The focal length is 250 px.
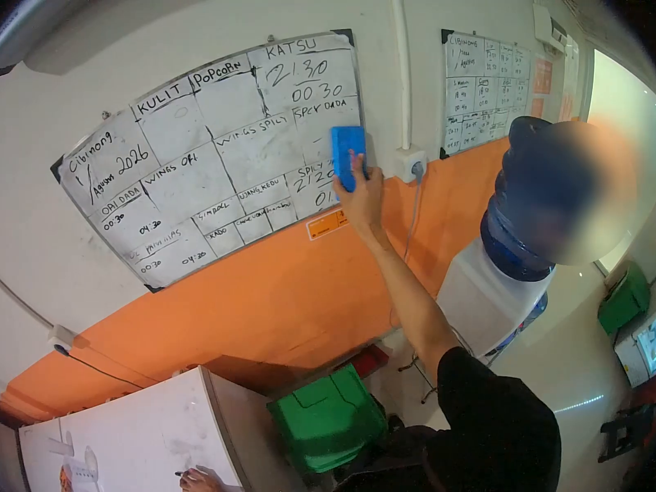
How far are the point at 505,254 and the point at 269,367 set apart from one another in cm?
112.3

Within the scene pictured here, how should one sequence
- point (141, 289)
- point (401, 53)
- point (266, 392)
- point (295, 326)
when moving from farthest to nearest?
point (266, 392), point (295, 326), point (141, 289), point (401, 53)

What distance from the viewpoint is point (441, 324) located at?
36.8 cm

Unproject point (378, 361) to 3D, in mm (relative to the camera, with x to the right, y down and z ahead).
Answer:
(304, 668, 1343)

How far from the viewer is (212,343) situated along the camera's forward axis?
743 millimetres

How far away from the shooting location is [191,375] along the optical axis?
0.67 meters

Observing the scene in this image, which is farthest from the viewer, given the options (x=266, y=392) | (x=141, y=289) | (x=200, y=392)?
(x=266, y=392)

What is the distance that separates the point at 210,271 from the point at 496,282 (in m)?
0.77

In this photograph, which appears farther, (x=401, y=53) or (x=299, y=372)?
(x=299, y=372)

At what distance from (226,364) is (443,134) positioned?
1.21m

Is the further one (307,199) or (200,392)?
(200,392)

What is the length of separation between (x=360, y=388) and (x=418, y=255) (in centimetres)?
56.9

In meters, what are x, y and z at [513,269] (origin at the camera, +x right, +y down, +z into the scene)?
(0.496, 0.054, 0.536)

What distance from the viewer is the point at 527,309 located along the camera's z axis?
0.57 m

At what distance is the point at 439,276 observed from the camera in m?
1.25

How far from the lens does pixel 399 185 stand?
27.03 inches

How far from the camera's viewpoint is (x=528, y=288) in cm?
54.6

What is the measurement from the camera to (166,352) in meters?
0.65

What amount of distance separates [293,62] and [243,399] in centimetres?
103.9

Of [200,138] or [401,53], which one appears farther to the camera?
[401,53]

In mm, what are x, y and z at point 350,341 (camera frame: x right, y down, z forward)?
(124, 502, 1265)

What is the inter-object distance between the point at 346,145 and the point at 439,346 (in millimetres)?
407

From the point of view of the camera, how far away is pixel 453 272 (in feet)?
2.36
